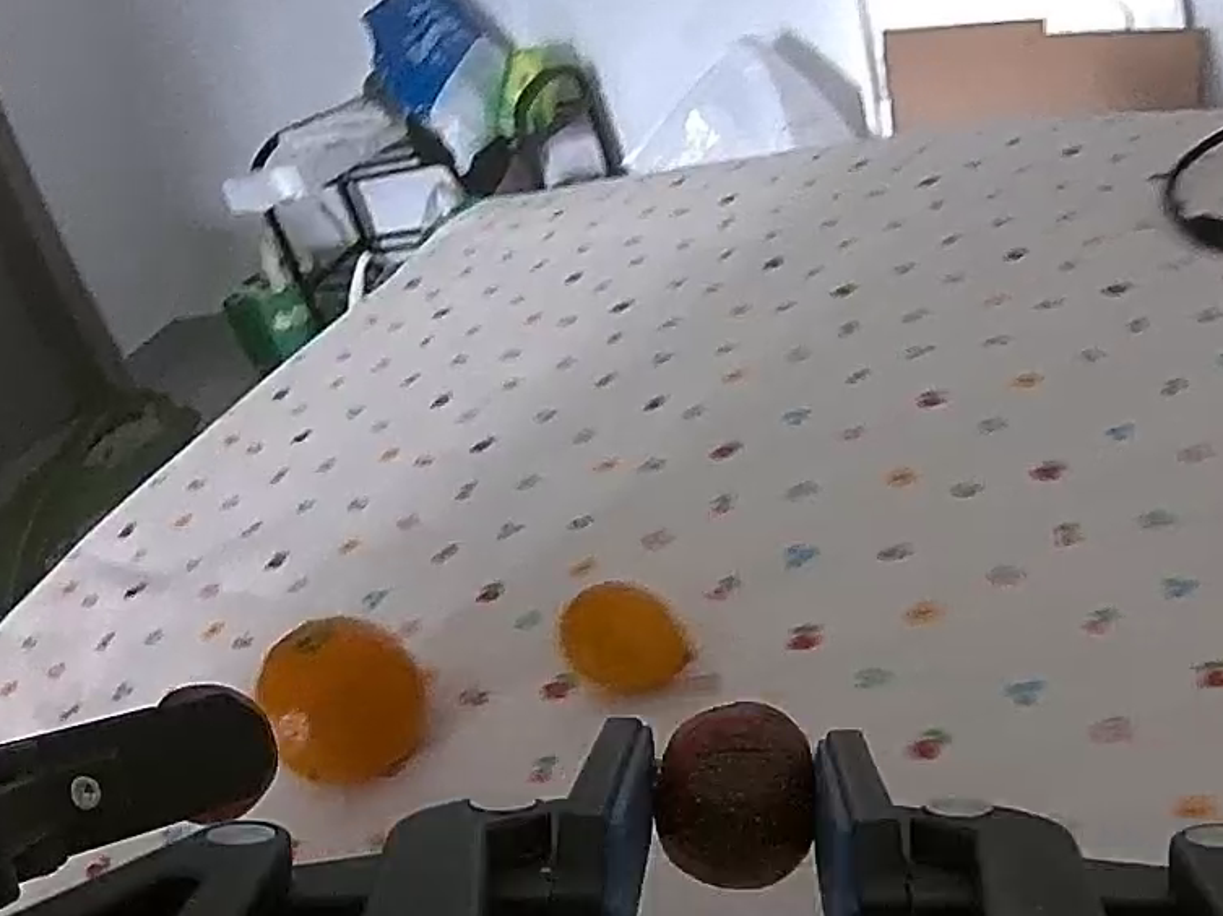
Input: Were the wrist camera rolled upside down about its lens axis, would the smaller oval orange fruit at (622, 639) show up to the right or left of the large orange at (343, 697)?
Output: left
Input: Looking from the camera, should the label 'the small dark brown fruit at (739, 770) is on the left of the large orange at (343, 697)' be rejected?
Output: yes
